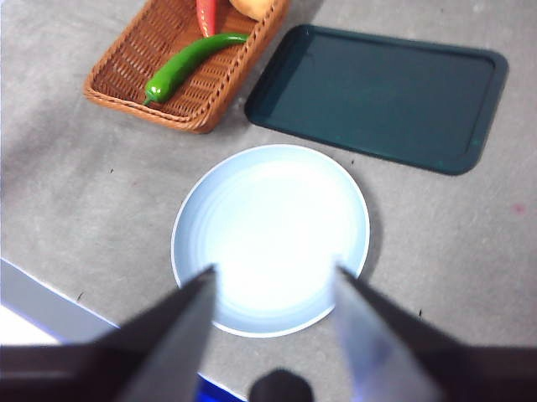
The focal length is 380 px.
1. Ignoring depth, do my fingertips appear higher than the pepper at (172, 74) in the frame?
No
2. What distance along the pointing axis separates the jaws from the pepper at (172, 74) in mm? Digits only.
397
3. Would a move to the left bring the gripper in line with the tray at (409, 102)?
No
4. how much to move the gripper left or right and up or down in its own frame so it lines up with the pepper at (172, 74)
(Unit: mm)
left by 129 / up by 46
